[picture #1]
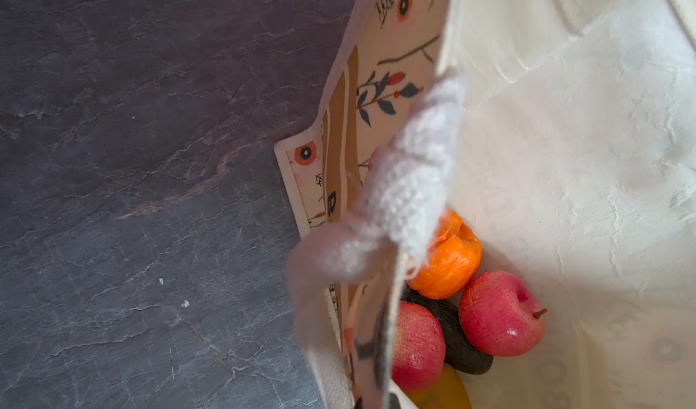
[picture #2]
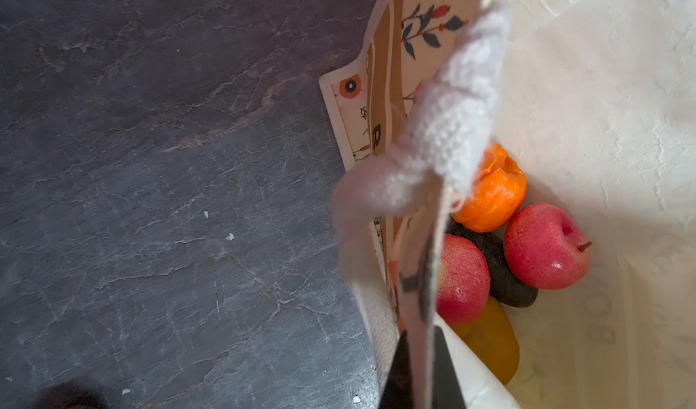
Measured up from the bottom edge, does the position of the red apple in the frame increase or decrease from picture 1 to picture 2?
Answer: Increase
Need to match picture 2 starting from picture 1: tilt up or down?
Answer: Down
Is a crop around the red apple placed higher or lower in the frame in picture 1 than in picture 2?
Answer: Lower
